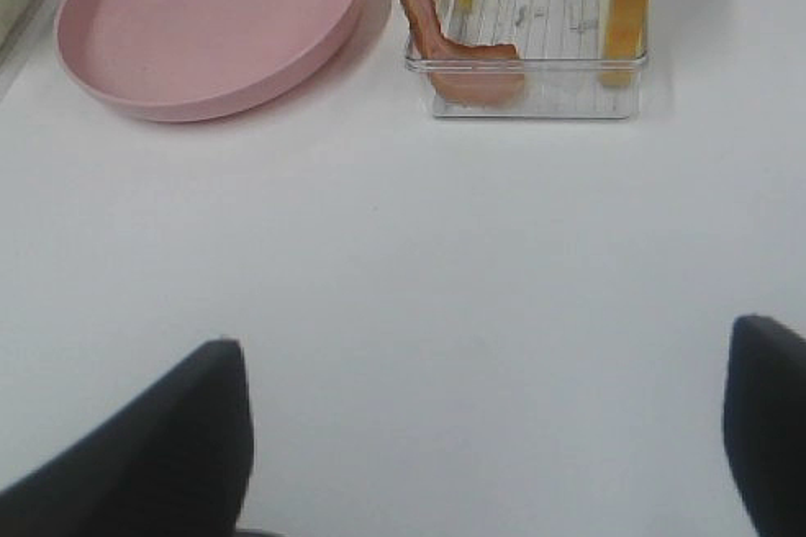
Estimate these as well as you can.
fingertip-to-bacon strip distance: 0.357 m
